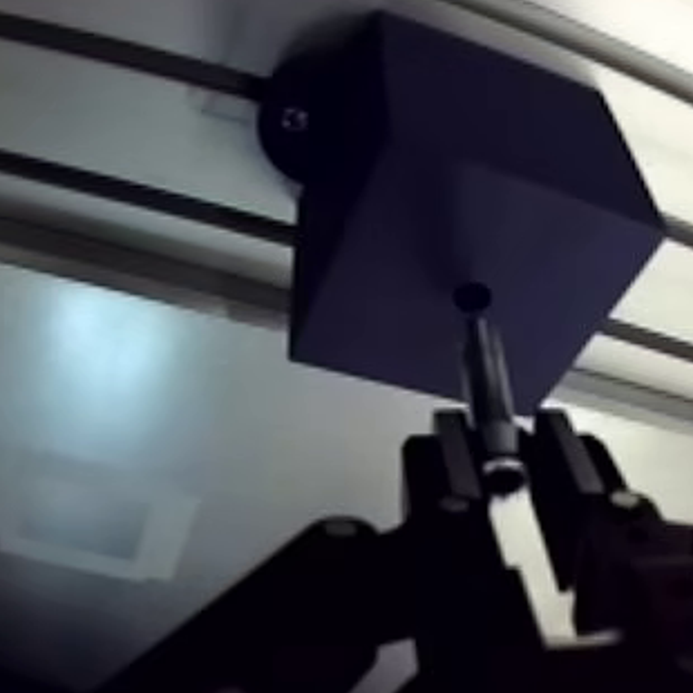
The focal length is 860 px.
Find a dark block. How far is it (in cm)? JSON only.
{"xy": [470, 186], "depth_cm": 19.0}
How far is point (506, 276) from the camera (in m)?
0.208
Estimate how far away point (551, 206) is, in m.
0.194
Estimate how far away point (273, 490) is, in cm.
37.4
